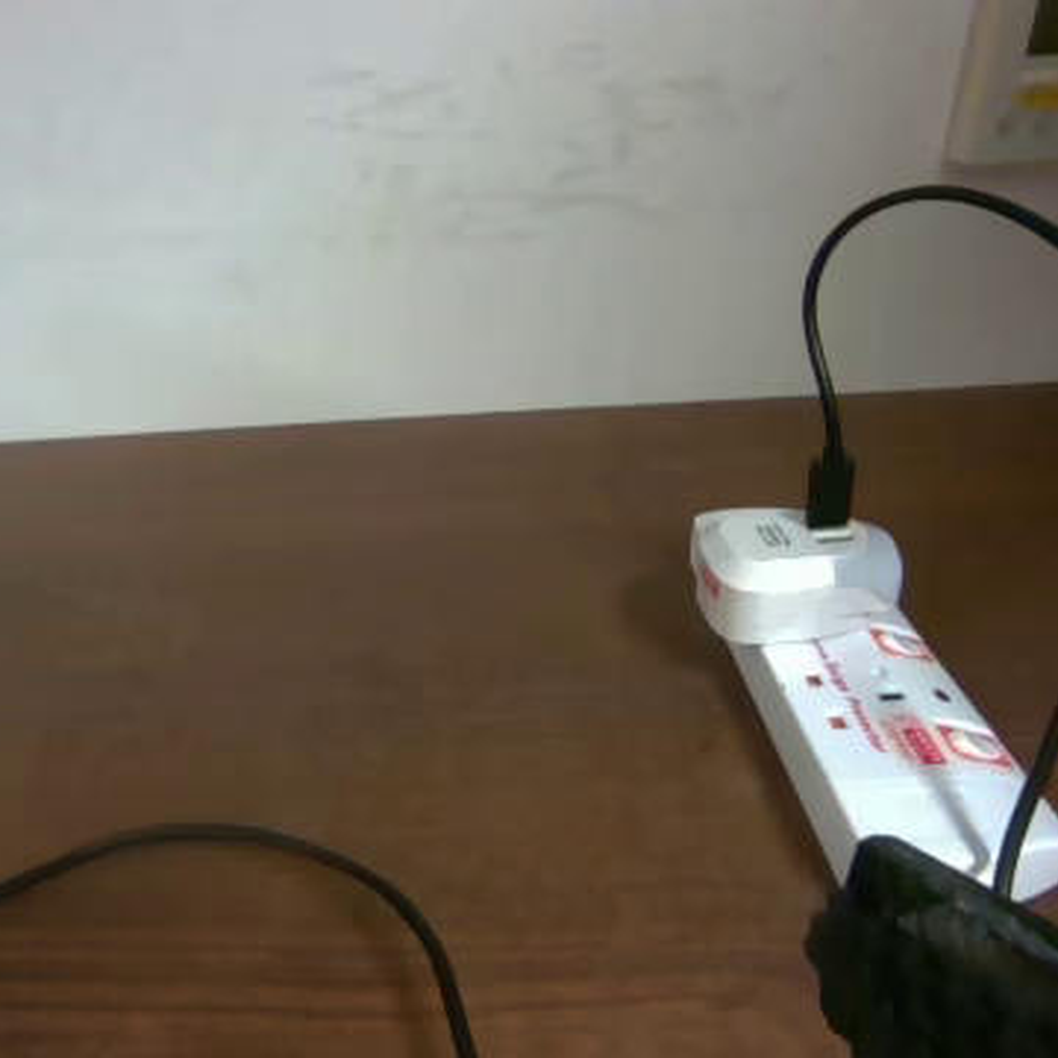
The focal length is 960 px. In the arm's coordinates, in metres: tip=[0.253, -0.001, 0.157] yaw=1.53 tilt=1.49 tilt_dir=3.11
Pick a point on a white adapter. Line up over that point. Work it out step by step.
White adapter: pixel (900, 762)
Going straight down, the gripper lands: below the image
Offset right in the image ≈ 0.148 m
Offset up in the image ≈ 0.159 m
Image right, in the arm's axes = (cos(yaw), sin(yaw)) = (cos(1.53), sin(1.53)) = (0.041, 0.999)
Image up, in the arm's axes = (-sin(yaw), cos(yaw)) = (-0.999, 0.041)
Move = offset right × image right + offset up × image up = 0.148 × (0.041, 0.999) + 0.159 × (-0.999, 0.041) = (-0.153, 0.154) m
New position = tip + move = (0.253, -0.001) + (-0.153, 0.154) = (0.100, 0.153) m
Distance to move = √((-0.153)² + 0.154²) = 0.217 m
Lined up before the move (within 0.02 m)? 0.217 ≥ 0.02, so no
